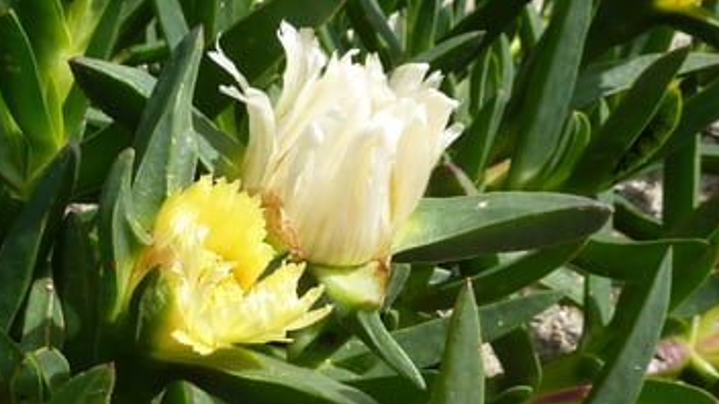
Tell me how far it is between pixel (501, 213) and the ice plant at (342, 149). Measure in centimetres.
4.1 centimetres

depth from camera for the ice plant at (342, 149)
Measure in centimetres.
26.9 centimetres

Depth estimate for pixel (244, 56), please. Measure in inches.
13.0 inches

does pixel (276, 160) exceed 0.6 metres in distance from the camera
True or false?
false

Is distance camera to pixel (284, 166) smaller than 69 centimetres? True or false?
true

